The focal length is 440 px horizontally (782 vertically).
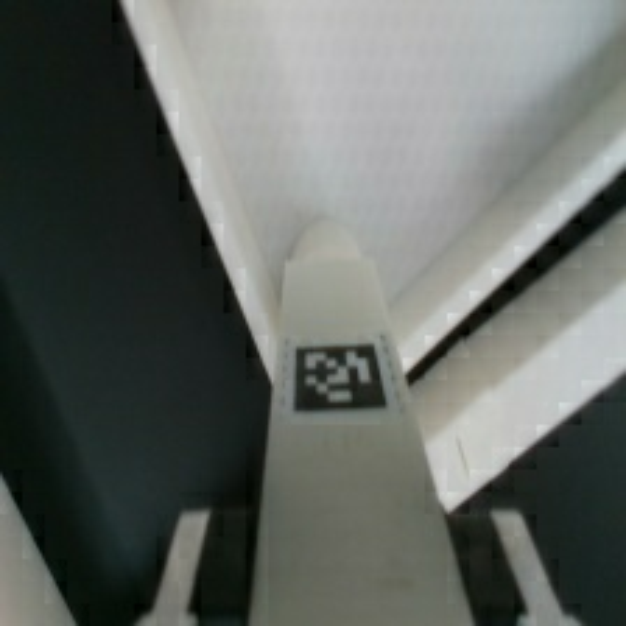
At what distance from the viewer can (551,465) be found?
0.692 ft

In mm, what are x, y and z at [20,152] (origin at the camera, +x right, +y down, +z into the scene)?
(-120, -35, 179)

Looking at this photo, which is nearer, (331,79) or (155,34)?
(155,34)

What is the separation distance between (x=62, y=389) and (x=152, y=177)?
0.070 meters

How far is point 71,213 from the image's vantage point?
7.25 inches

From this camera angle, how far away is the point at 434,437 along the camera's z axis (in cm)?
17.3

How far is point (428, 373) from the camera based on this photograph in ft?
0.651

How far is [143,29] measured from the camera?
0.145 metres

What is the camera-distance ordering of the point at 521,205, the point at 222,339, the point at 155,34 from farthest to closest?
1. the point at 222,339
2. the point at 521,205
3. the point at 155,34

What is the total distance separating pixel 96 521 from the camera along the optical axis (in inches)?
8.29

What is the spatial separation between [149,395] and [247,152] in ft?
0.253

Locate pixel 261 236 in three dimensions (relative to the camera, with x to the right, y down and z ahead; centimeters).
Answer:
(-2.4, -1.7, 18.8)

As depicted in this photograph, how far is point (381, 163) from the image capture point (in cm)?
18.3

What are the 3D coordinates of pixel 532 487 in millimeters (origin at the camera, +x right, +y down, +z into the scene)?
(103, 49, 213)

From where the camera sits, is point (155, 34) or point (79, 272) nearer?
point (155, 34)

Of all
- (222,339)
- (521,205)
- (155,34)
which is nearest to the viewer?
(155,34)

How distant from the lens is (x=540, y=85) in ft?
0.587

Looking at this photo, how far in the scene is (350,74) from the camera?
177mm

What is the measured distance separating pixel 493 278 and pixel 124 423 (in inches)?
6.36

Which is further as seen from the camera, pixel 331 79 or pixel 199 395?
pixel 199 395

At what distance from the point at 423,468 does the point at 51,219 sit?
17.2 centimetres

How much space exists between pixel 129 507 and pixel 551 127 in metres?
0.210

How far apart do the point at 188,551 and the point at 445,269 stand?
129 mm
